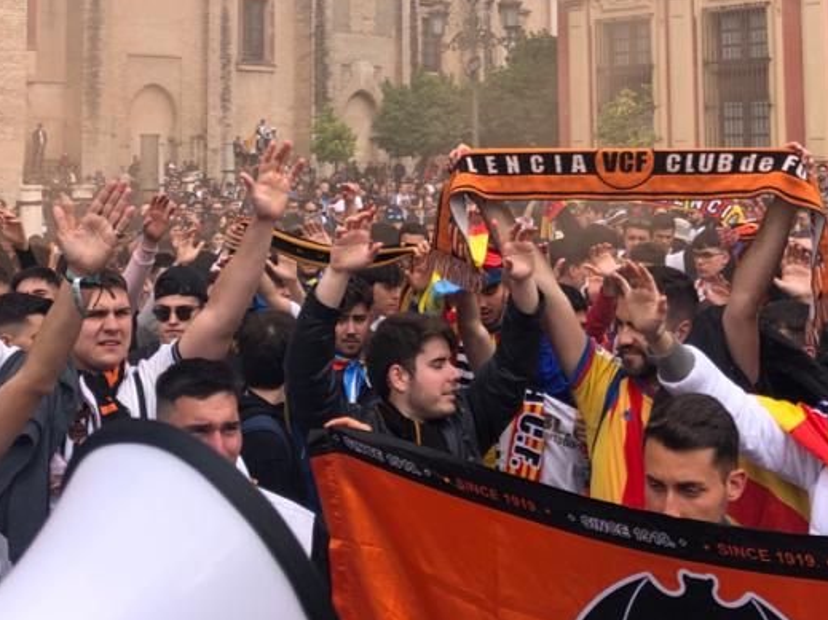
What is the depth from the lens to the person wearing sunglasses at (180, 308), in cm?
551.2
